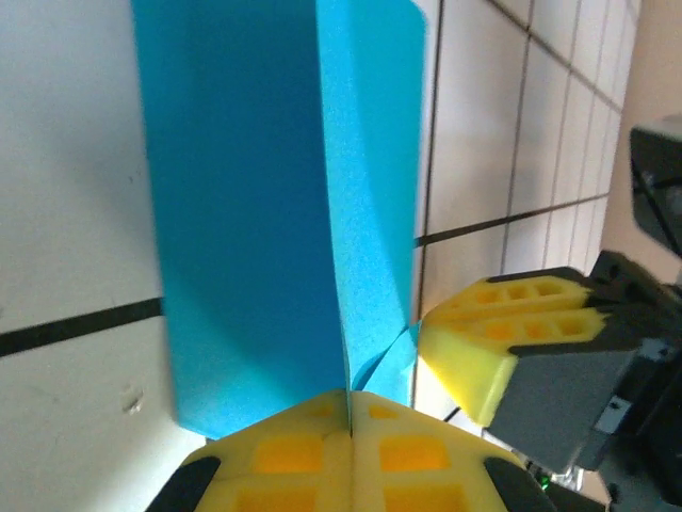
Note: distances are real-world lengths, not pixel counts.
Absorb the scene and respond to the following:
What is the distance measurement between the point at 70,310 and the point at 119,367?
15 millimetres

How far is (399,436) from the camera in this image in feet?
0.234

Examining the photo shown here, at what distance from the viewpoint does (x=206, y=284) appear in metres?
0.094

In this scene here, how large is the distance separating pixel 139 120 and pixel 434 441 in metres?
0.077

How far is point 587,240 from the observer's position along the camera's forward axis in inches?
18.73

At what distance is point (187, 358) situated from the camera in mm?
91

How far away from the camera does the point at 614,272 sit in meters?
0.180

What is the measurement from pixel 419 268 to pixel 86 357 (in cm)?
12.3

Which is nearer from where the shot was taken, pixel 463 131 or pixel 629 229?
pixel 463 131

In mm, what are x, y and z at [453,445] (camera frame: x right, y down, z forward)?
(18, 30, 68)

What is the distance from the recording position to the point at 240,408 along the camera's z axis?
103 millimetres

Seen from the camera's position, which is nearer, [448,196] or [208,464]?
[208,464]

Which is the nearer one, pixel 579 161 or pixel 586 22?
pixel 586 22

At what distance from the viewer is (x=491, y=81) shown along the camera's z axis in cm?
19.6

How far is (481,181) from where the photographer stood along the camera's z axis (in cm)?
20.5

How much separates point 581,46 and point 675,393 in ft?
0.923

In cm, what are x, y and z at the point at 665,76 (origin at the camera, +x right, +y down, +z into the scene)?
(41.7, -23.3, 53.4)

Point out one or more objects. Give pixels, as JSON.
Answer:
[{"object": "paper", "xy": [257, 213]}]
